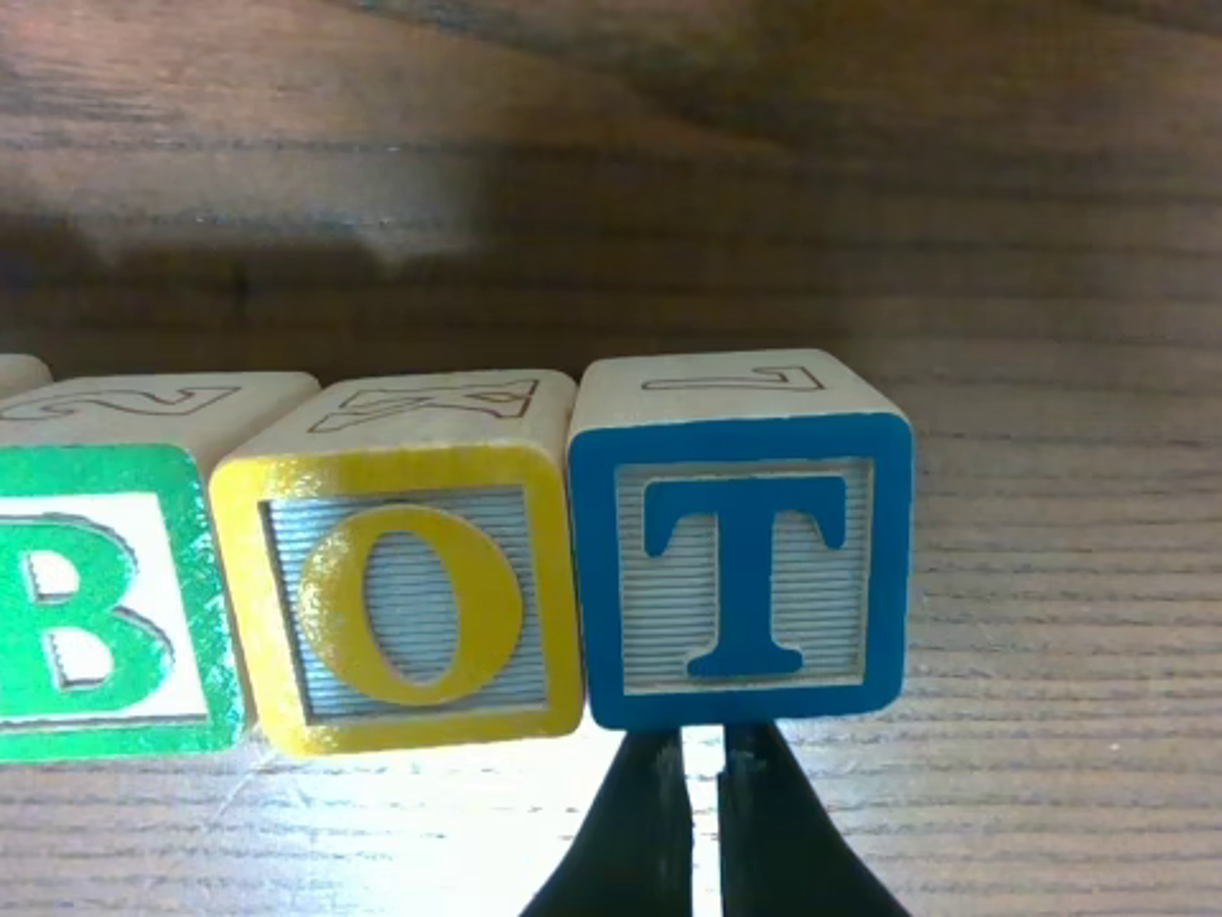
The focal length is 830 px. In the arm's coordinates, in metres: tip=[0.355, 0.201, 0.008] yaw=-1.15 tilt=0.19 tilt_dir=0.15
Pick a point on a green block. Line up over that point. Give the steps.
Green block: pixel (49, 594)
Where the gripper would land: (669, 685)
Error right in the picture ≈ -0.055 m
Error up in the picture ≈ 0.028 m
Picture right, in the arm's axes = (cos(yaw), sin(yaw)) = (cos(-1.15), sin(-1.15)) = (0.408, -0.913)
Picture up, in the arm's axes = (-sin(yaw), cos(yaw)) = (0.913, 0.408)
Move = error right * picture right + error up * picture up = -0.055 * (0.408, -0.913) + 0.028 * (0.913, 0.408) = (0.003, 0.062) m
Target = tip + move = (0.355, 0.201) + (0.003, 0.062) = (0.358, 0.263) m
Length of the move = sqrt(0.003^2 + 0.062^2) = 0.062 m
Lined up before moving (within 0.02 m)? 0.062 >= 0.02, so no
